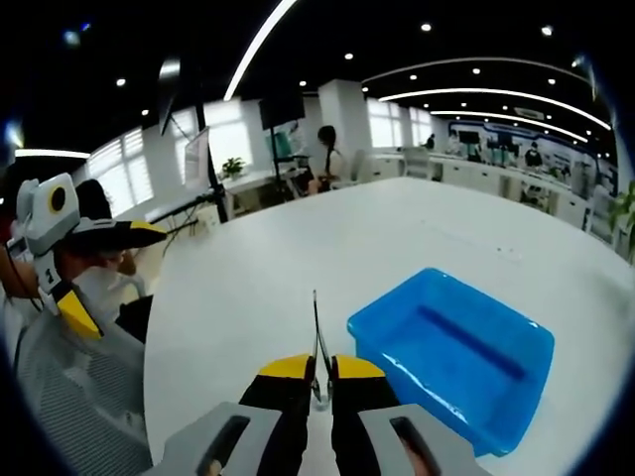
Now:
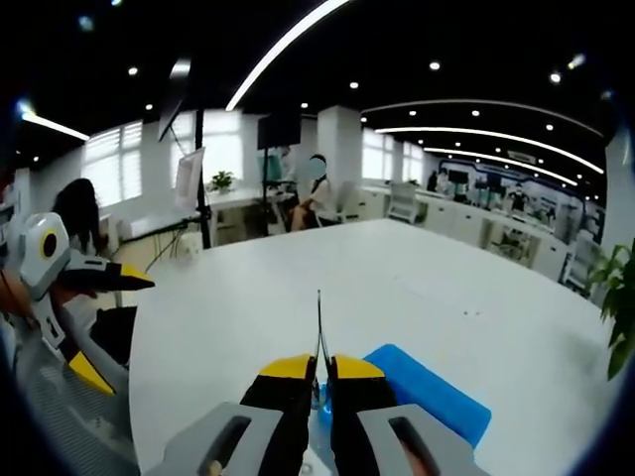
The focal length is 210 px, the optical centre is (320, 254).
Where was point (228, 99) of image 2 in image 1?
[224, 89]
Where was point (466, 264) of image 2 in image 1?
[489, 210]
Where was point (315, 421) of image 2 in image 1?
hidden
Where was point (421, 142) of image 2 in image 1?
[426, 106]
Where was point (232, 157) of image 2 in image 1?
[239, 144]
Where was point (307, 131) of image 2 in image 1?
[310, 108]
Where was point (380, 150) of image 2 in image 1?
[387, 118]
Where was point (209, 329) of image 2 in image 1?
[229, 290]
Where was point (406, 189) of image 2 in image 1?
[418, 153]
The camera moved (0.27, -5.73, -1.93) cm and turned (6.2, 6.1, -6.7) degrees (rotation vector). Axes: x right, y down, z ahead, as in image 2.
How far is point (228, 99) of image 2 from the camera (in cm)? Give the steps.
Same point in image 1: (224, 89)
Lens distortion: too large to triangulate
Depth ~ 297.6 cm
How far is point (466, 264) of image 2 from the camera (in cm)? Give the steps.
Same point in image 1: (489, 210)
Lens distortion: too large to triangulate
Depth ~ 58.3 cm
